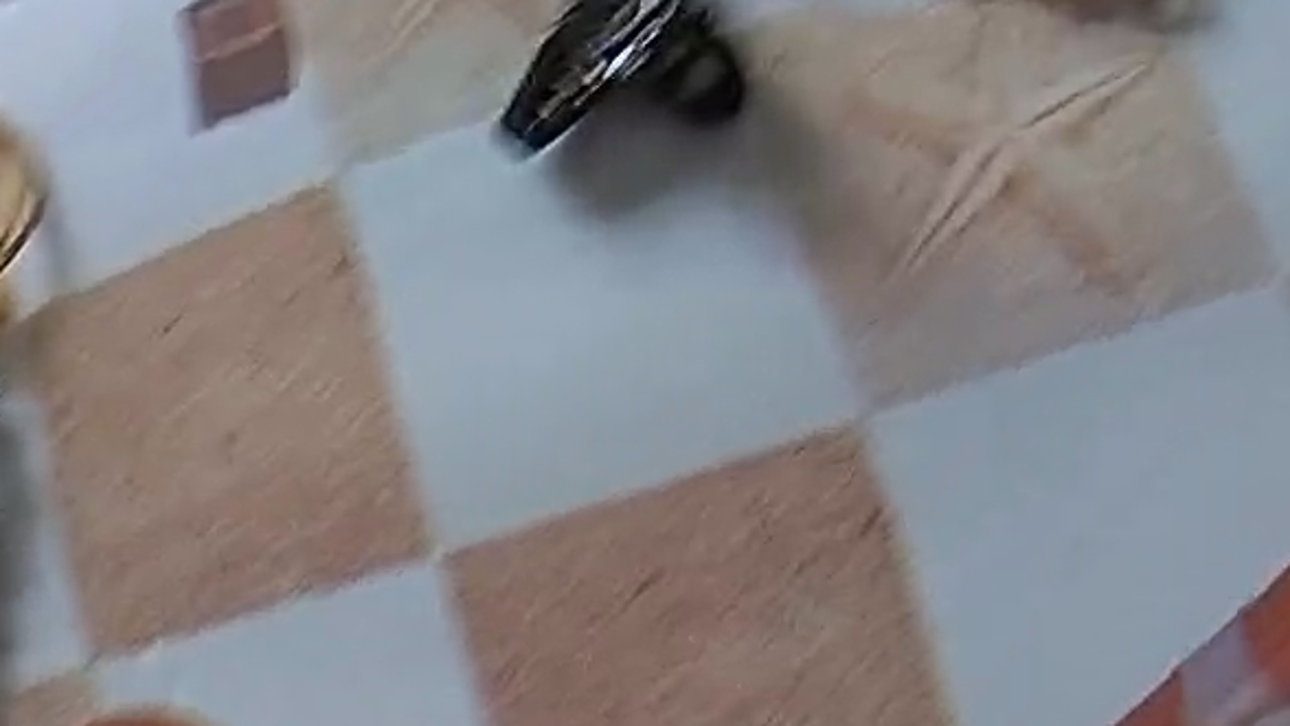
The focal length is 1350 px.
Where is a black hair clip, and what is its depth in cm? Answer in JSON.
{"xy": [635, 29], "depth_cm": 19.5}
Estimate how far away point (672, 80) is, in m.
0.20
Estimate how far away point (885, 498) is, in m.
0.19
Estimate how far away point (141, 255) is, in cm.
22.4
